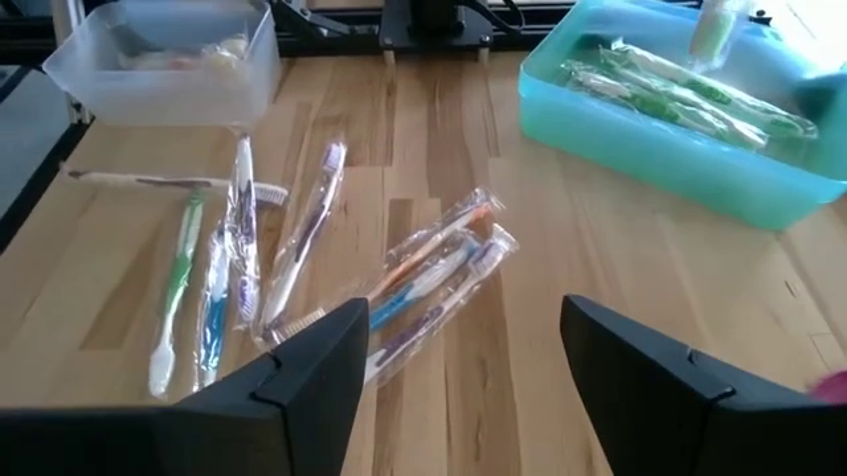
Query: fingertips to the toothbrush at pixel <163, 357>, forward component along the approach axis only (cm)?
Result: 13.7 cm
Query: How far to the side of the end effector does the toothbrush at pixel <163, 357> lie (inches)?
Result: left by 7.4 in
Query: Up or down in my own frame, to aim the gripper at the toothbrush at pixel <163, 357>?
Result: down
